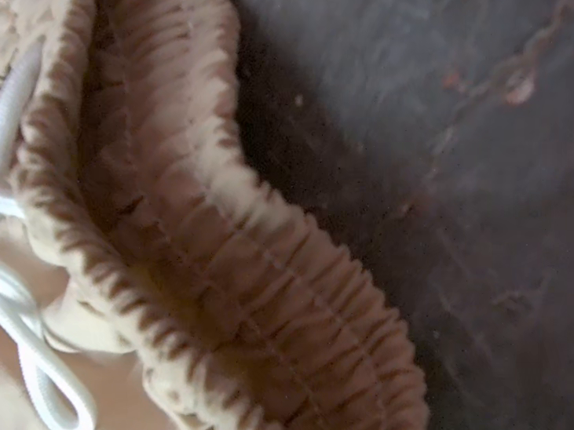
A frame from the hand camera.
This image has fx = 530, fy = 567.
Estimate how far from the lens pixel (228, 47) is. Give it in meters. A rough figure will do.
Around 0.11 meters.
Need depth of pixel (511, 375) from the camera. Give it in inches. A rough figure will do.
Looks like 3 inches.
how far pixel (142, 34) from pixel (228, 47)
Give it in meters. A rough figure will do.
0.02 meters or so.
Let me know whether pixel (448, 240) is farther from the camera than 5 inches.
no
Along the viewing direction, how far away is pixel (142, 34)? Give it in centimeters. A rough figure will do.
The depth is 12 centimeters.
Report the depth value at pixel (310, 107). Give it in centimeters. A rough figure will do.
Approximately 10 centimeters.
